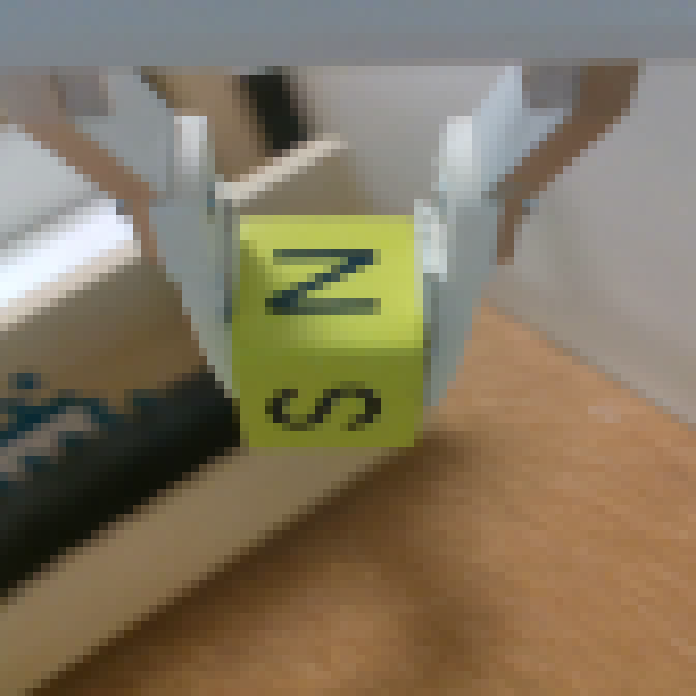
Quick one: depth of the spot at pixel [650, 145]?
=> 35.1 cm.
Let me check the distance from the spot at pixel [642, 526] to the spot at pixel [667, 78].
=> 19.7 cm.
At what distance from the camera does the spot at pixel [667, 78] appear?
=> 32.4 cm.
